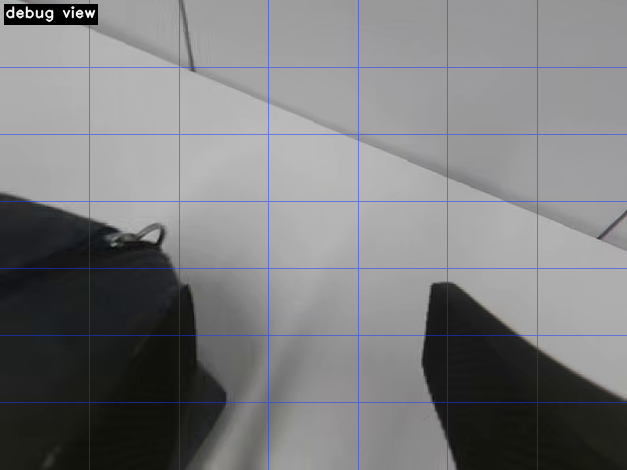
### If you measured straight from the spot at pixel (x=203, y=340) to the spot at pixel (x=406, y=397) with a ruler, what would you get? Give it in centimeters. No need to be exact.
roughly 14cm

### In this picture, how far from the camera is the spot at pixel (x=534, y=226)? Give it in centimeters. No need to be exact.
roughly 40cm

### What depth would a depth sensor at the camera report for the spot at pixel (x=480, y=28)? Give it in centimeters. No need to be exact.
roughly 33cm

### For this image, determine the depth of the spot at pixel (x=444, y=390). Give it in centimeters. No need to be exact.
roughly 11cm

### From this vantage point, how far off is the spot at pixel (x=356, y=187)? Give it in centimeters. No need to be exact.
roughly 42cm

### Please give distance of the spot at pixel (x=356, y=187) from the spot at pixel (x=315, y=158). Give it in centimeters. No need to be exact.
roughly 5cm

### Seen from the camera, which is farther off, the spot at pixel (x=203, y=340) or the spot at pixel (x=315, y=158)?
the spot at pixel (x=315, y=158)

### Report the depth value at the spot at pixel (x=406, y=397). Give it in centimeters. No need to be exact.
roughly 31cm

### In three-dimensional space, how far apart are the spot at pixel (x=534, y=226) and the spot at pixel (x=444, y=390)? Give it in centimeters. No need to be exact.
roughly 33cm

